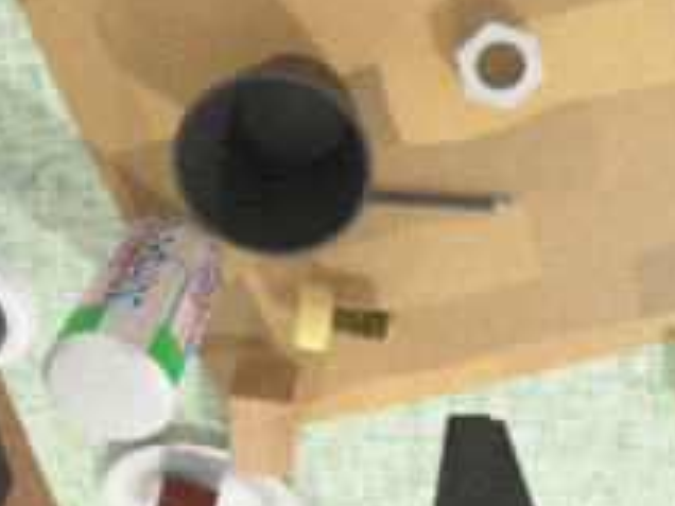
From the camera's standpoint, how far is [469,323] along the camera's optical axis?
436mm

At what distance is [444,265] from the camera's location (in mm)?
418

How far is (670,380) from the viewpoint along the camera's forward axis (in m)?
0.449

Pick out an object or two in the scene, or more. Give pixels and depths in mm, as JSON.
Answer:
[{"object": "can", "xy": [135, 329], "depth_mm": 321}, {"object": "block", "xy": [262, 418], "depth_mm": 438}, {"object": "pen", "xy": [440, 202], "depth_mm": 390}, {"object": "cup", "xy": [275, 157], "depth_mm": 387}, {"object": "bolt", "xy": [329, 316], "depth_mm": 400}, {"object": "nut", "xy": [514, 77], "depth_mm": 350}]

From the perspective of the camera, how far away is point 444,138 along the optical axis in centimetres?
37.9

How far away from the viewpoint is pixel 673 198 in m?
0.384

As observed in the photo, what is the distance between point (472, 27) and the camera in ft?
1.131

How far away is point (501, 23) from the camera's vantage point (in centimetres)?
33.0

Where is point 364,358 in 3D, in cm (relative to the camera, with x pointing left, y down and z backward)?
(-1.7, 6.6, -45.5)

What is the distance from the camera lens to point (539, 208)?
39.5 centimetres
